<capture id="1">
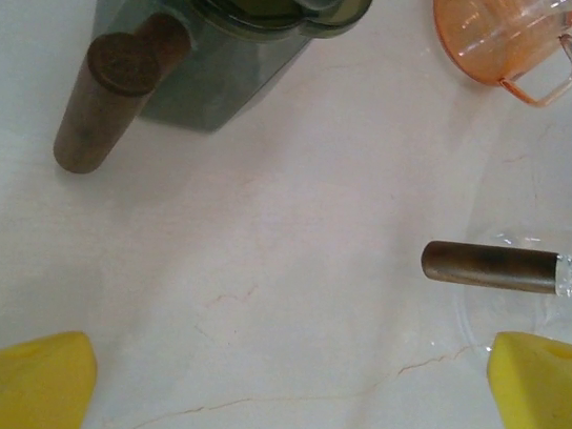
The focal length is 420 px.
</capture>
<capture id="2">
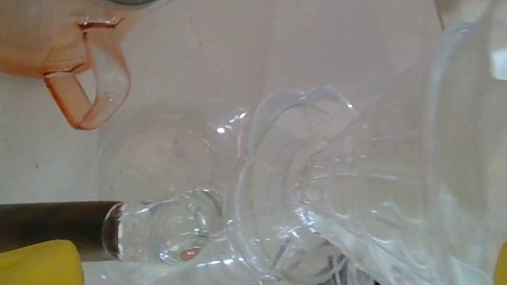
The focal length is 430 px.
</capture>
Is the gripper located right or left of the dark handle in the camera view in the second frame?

Right.

